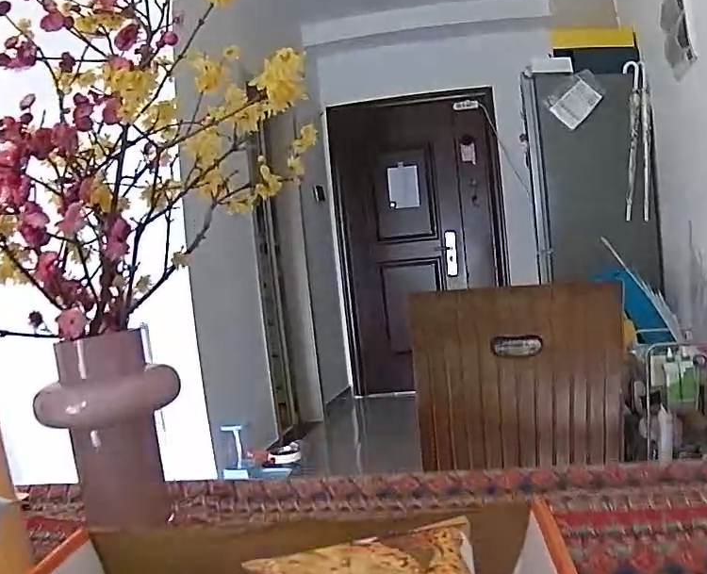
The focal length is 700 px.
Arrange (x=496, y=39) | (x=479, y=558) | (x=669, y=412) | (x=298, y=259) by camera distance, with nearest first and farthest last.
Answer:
(x=479, y=558) < (x=669, y=412) < (x=298, y=259) < (x=496, y=39)

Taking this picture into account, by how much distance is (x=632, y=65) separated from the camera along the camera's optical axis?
293.2 centimetres

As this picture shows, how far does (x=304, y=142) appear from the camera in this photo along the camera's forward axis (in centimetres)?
75.0

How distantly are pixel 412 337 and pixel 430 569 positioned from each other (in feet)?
3.85

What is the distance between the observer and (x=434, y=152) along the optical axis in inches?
191.96

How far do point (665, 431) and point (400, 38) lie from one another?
3.56m

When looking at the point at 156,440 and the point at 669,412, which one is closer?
the point at 156,440

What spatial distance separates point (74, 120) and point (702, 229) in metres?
2.10

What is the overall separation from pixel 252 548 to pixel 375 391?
462.8cm

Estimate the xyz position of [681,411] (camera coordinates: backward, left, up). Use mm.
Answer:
(-1891, -966, -340)

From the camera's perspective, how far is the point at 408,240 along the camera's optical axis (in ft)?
16.27

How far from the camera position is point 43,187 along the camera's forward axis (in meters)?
0.56

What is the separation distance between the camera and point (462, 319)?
128.9cm

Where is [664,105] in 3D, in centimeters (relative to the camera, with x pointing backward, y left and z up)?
(-258.1, -121.1, 78.7)

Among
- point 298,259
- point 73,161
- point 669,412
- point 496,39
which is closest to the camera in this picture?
point 73,161

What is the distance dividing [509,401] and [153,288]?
2.480ft

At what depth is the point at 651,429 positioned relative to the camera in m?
1.93

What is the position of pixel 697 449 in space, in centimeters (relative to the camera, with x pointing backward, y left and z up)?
(-198.2, -108.3, -47.9)

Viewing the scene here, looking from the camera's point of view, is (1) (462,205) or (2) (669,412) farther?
(1) (462,205)

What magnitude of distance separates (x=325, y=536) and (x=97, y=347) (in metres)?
0.30

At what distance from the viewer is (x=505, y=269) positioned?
4803 mm

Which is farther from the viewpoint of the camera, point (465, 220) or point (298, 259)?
point (465, 220)

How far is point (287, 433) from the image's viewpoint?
12.525 ft
